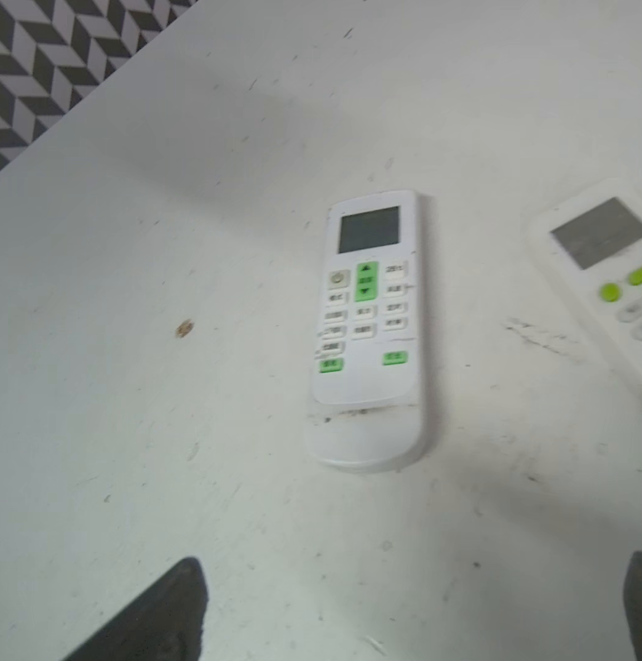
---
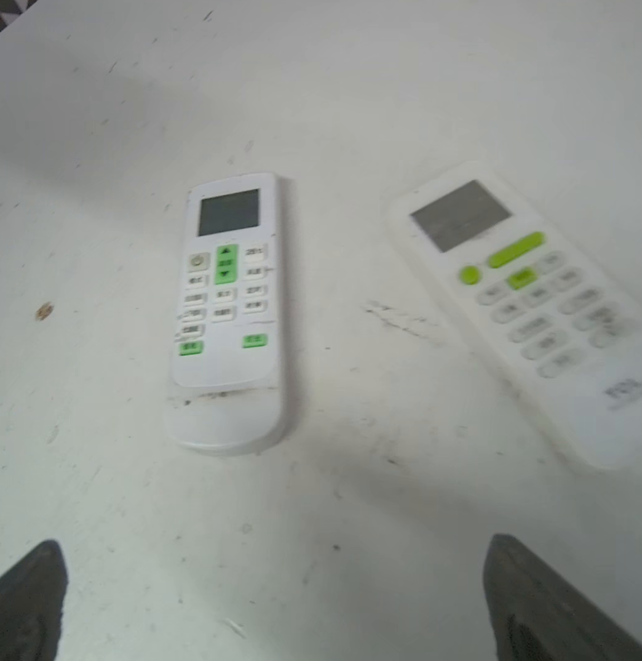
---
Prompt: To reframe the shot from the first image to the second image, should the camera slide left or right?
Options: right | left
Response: right

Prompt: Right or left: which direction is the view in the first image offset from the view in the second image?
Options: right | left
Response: left

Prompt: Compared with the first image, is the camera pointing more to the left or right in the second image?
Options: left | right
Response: right

